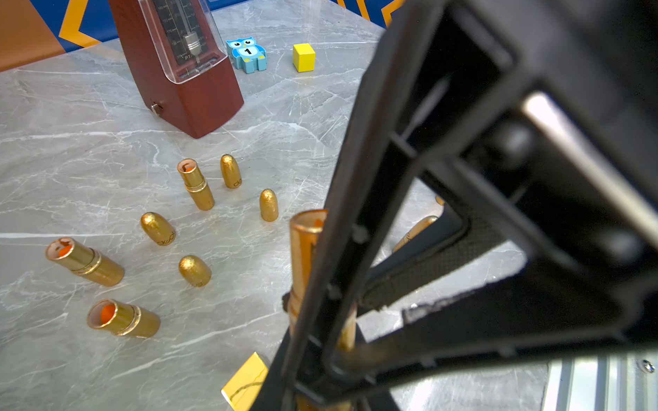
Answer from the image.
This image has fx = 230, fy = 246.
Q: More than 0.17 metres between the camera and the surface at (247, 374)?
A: no
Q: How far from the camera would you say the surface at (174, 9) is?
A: ~0.223 metres
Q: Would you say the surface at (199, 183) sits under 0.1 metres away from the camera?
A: no
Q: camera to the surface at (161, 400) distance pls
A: ~0.173 metres
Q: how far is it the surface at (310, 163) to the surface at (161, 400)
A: ~0.247 metres
